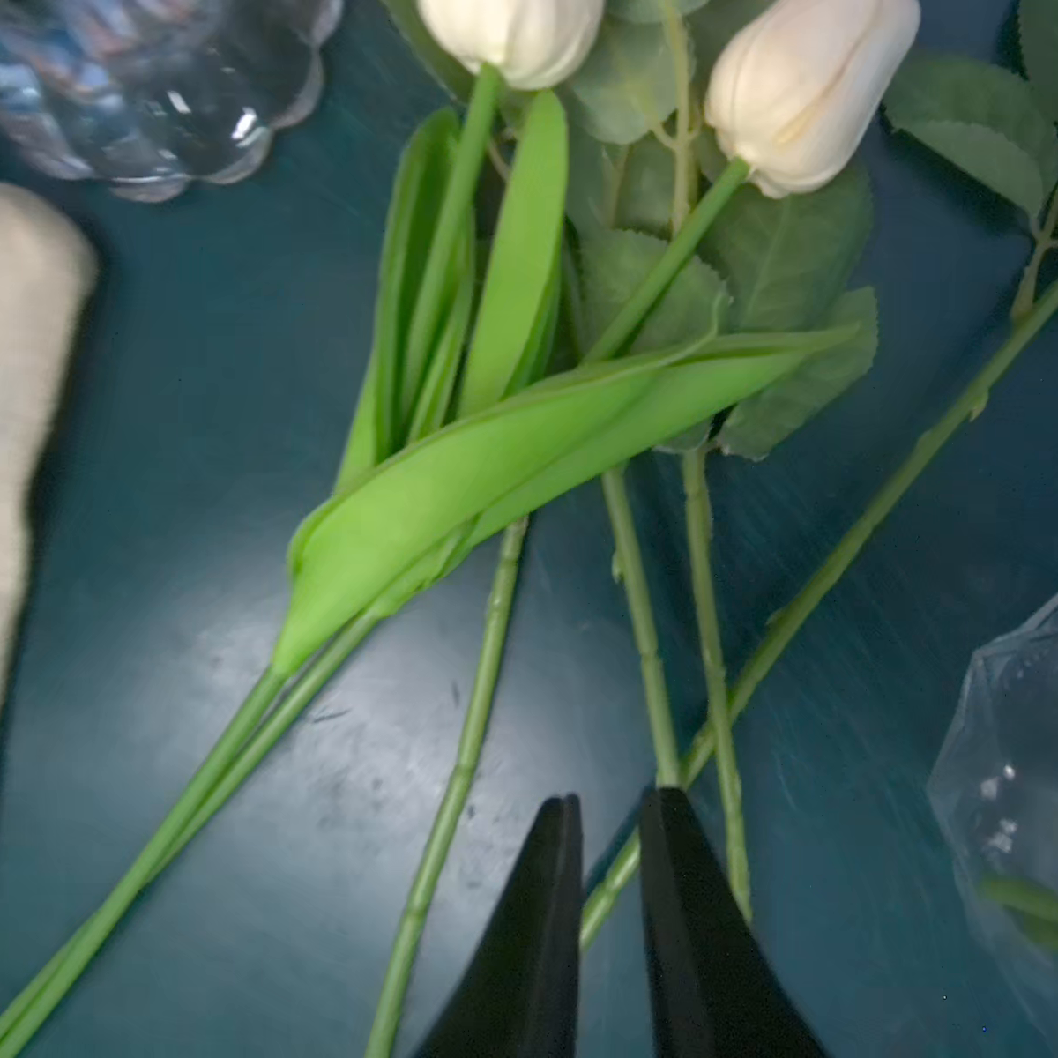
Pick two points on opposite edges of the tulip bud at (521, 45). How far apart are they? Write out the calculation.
Real size ≈ 2.9 cm
Edges: (441, 45), (592, 45)
Size in pixels = 592 − 441 = 151 px
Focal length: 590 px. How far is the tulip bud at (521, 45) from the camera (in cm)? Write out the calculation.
Distance from the camera = focal length × real size / size in pixels = 590 × 2.9 / 151 = 11.3 cm
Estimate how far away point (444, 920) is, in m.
0.156
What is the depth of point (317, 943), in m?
0.155
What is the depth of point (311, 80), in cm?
14.2
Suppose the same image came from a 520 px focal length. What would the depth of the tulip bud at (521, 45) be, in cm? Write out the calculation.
Distance from the camera = focal length × real size / size in pixels = 520 × 2.9 / 151 = 10.0 cm
